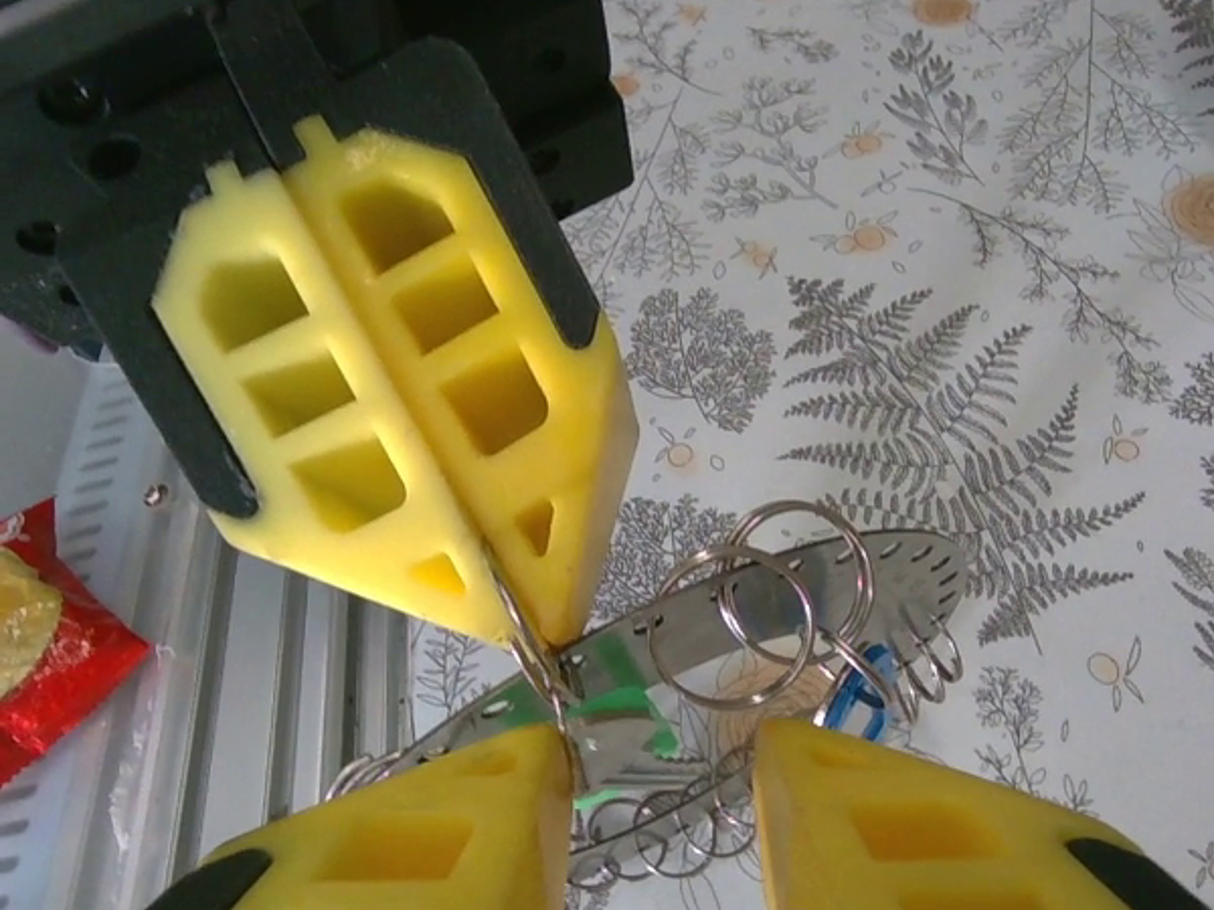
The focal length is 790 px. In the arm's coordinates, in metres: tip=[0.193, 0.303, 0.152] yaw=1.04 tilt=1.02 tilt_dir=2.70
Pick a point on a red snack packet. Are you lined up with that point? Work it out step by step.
Red snack packet: at (92, 652)
Spot straight below the gripper: (744, 874)
Offset right in the image ≈ -0.210 m
Offset up in the image ≈ 0.070 m
Image right, in the arm's axes = (cos(yaw), sin(yaw)) = (cos(1.04), sin(1.04)) = (0.506, 0.862)
Image up, in the arm's axes = (-sin(yaw), cos(yaw)) = (-0.862, 0.506)
Move = offset right * image right + offset up * image up = -0.210 * (0.506, 0.862) + 0.070 * (-0.862, 0.506) = (-0.167, -0.146) m
Goal = tip + move = (0.193, 0.303) + (-0.167, -0.146) = (0.026, 0.157) m
Length of the move = sqrt((-0.167)^2 + (-0.146)^2) = 0.222 m
Lined up (within 0.02 m)? 0.222 >= 0.02, so no
